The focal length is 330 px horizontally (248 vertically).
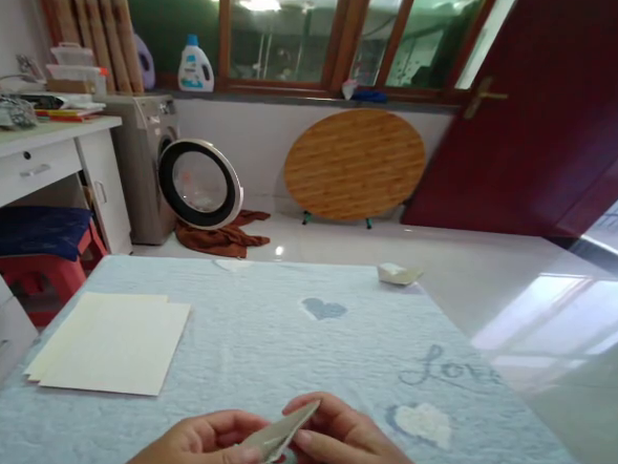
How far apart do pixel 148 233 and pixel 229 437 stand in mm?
1558

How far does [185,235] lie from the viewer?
1.765 meters

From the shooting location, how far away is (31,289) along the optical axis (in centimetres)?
113.0

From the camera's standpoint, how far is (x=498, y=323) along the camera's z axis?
444.6cm

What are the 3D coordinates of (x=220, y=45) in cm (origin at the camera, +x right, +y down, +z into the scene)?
(-49.1, -129.1, 189.1)

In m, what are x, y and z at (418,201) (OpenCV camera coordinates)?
(0.749, -0.267, 2.634)

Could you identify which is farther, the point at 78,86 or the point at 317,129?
the point at 317,129

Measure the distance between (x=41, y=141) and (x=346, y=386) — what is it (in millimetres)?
973

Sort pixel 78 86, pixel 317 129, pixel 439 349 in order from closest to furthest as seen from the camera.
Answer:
pixel 439 349 < pixel 78 86 < pixel 317 129

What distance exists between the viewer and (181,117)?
1890 millimetres

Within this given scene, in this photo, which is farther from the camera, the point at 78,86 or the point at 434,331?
the point at 78,86

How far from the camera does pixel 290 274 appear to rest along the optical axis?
2.011 ft

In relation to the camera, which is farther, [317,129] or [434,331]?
[317,129]

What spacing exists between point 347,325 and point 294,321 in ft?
0.262

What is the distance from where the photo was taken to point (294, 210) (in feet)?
7.752

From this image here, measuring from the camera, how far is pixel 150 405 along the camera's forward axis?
0.289 m

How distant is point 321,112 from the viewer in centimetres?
211.7

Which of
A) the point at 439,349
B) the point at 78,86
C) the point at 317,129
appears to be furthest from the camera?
the point at 317,129

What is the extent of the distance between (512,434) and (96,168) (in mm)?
1287

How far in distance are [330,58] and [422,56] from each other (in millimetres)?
548

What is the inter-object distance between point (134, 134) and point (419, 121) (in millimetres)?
1572

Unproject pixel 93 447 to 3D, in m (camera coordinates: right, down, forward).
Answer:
(-0.199, 0.267, 0.234)

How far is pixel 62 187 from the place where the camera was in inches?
39.68
